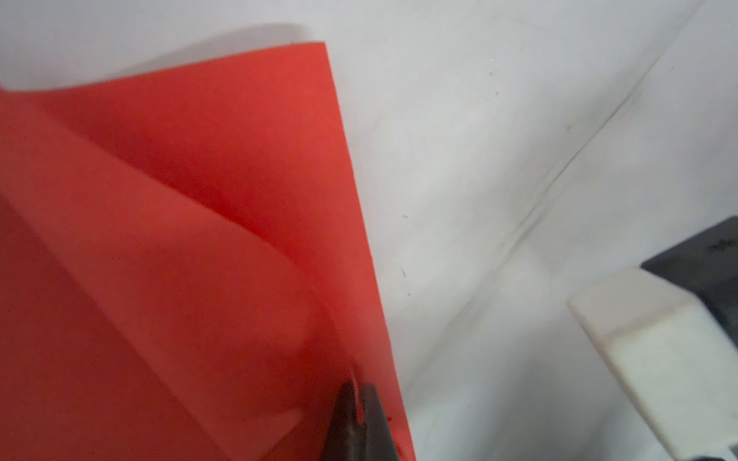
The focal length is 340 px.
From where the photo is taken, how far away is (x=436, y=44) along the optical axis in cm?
9.7

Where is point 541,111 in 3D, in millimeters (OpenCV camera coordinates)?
(59, -39, 118)

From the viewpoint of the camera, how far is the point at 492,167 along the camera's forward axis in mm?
111

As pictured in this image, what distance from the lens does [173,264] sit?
0.075 metres

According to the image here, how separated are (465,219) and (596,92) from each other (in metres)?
0.075

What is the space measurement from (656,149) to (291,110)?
15.7 centimetres

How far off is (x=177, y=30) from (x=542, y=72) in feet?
0.365

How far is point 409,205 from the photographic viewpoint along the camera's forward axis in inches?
3.94

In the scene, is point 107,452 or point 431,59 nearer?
point 107,452

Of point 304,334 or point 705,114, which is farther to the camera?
point 705,114

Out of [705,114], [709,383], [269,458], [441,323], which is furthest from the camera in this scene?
[705,114]

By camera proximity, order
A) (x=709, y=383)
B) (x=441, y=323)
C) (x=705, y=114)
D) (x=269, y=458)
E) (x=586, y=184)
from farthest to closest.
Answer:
(x=705, y=114) > (x=586, y=184) > (x=441, y=323) > (x=269, y=458) > (x=709, y=383)

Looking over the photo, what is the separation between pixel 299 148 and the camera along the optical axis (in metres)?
0.083

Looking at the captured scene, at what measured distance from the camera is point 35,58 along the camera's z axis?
62mm

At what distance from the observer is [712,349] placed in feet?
0.221

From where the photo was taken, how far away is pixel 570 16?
0.392 ft

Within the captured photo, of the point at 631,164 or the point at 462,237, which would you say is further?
the point at 631,164

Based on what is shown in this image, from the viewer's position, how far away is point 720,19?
0.161 meters

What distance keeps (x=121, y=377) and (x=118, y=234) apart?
0.029 m

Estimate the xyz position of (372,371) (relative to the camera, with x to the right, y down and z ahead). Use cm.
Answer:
(0.1, 3.8, 10.1)

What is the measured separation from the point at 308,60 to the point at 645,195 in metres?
0.149

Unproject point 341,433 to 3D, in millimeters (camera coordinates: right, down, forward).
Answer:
(-6, 41, 76)

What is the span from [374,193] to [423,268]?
0.027m
